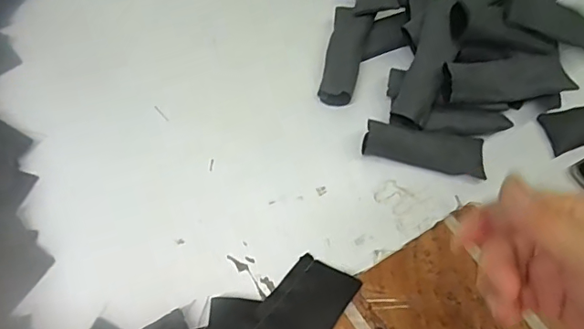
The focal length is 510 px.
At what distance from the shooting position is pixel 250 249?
0.419 metres

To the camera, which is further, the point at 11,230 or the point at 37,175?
the point at 37,175

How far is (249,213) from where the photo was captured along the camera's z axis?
435 millimetres

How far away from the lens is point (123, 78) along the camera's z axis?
1.709 ft

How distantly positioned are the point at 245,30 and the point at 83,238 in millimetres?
262

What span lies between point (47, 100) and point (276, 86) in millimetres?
224

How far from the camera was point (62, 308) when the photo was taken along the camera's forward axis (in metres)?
0.401

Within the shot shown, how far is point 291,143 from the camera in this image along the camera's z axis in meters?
0.469

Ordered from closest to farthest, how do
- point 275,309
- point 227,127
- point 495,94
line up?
point 275,309, point 495,94, point 227,127

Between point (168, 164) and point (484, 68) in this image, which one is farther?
point (168, 164)

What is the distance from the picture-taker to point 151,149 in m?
0.477

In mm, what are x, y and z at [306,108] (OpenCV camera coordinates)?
(14, -53, 483)

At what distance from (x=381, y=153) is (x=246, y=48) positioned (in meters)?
0.182

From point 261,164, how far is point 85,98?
193 millimetres

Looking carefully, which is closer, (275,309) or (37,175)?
(275,309)

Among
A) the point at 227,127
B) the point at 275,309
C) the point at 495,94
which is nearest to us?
the point at 275,309

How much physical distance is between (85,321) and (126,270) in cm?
4.7

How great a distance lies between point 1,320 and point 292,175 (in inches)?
9.91

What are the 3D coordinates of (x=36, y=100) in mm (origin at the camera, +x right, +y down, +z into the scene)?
(-247, -61, 506)

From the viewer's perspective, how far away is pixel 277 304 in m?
0.383

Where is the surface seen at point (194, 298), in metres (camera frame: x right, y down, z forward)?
(-0.076, 0.105, 0.400)

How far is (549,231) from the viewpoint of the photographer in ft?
0.783

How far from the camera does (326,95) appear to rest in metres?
0.479
